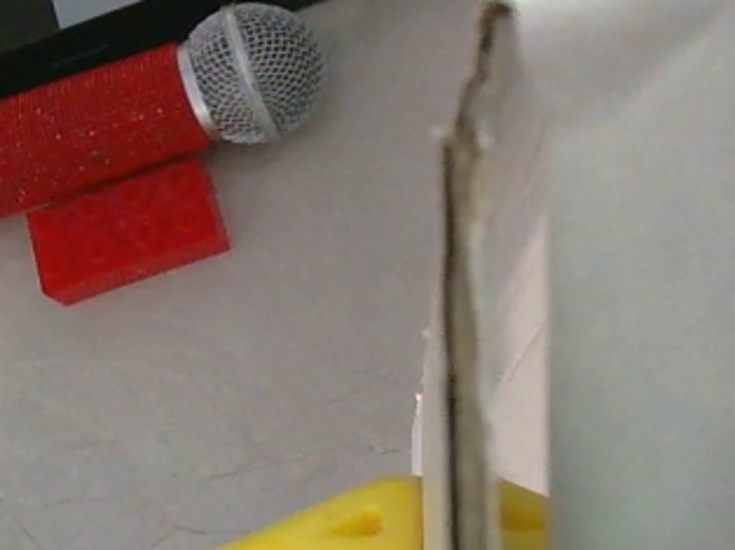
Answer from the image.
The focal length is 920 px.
Q1. If the image is covered over from the bottom upward, is the microphone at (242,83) hidden before the red block at (148,223)?
A1. no

Q2. Reading the photo as a north-up map, which of the microphone or the red block at (148,223) would you reach first when walking in from its southern edge?
A2. the red block

Q3. To reach the red block at (148,223) from the image centre, should the gripper move towards or away from the image's left edge?
A3. towards

